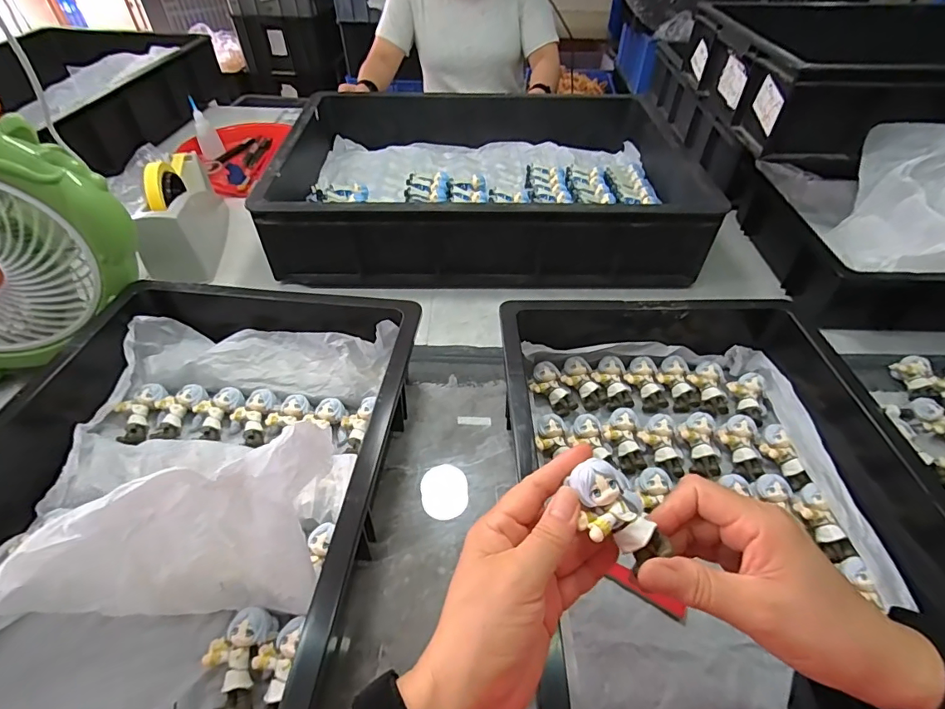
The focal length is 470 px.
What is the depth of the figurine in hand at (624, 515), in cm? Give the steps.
Endpoints: (579, 464), (643, 563)
Physical size: about 6.5 cm
Size in pixels = sqrt((643 - 579)^2 + (563 - 464)^2) = 118 px
Depth = focal length * physical size / size in pixels = 470 * 6.5 / 118 = 25.9 cm
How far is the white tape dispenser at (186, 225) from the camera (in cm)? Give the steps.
Endpoints: (181, 152), (181, 282)
Physical size: about 18.4 cm
Size in pixels = 282 - 152 = 130 px
Depth = focal length * physical size / size in pixels = 470 * 18.4 / 130 = 66.5 cm
